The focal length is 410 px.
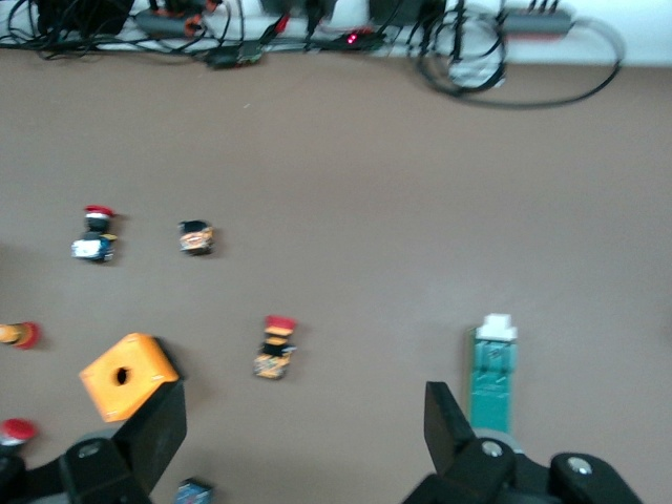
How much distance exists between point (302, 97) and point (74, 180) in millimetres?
384

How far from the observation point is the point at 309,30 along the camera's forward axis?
641 millimetres

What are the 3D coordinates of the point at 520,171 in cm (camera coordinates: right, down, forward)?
(24.8, -11.6, 55.5)

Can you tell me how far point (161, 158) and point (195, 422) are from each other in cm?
39.3

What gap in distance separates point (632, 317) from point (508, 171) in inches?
9.32

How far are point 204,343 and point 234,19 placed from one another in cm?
53.1

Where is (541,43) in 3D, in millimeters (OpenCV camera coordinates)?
(303, -320, 605)

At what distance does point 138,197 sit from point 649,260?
0.708 m

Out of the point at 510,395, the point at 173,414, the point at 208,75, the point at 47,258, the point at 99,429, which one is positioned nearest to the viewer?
the point at 173,414

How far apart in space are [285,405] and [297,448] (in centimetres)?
5.2

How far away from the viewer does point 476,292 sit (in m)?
0.518

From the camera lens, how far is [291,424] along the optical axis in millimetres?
501

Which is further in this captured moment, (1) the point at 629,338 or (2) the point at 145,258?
(2) the point at 145,258

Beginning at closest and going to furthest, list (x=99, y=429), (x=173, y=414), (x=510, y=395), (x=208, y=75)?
(x=173, y=414) < (x=510, y=395) < (x=99, y=429) < (x=208, y=75)

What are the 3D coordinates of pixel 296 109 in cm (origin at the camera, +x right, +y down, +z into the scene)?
(-6.5, -22.5, 62.1)

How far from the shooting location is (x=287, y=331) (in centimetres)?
50.8

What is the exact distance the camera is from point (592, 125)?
0.560 meters

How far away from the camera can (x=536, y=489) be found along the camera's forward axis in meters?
0.100

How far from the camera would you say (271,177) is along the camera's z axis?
59.6cm

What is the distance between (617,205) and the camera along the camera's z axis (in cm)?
52.7

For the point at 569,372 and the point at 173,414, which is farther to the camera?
the point at 569,372

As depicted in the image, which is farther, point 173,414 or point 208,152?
point 208,152

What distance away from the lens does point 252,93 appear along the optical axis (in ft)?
2.096
